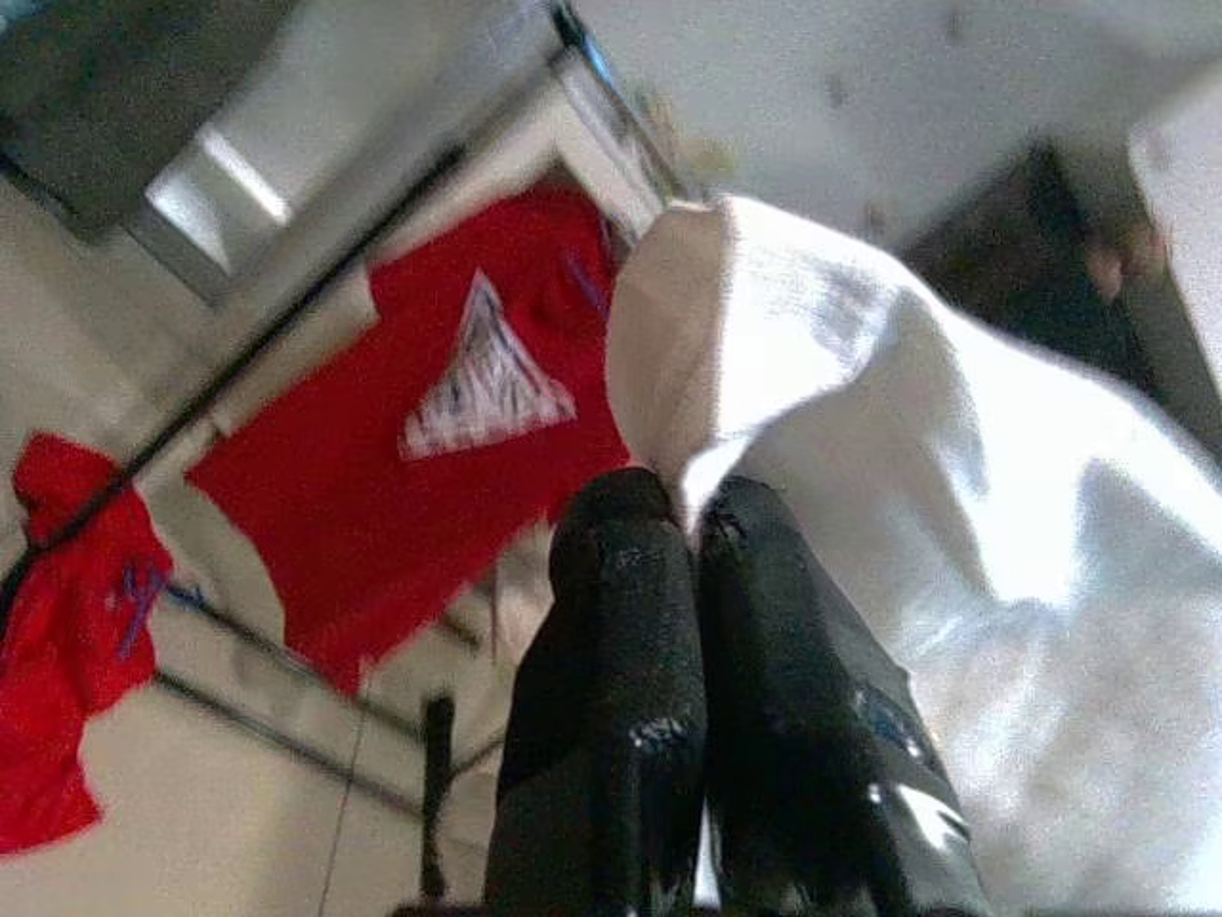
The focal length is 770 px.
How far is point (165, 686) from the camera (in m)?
0.894
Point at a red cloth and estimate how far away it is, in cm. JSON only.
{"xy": [79, 648], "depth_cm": 80.5}
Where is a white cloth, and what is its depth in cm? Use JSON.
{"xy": [1072, 711], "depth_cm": 11.0}
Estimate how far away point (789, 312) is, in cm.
8.6
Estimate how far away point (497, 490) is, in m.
0.833
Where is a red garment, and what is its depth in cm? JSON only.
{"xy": [384, 482], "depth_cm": 86.9}
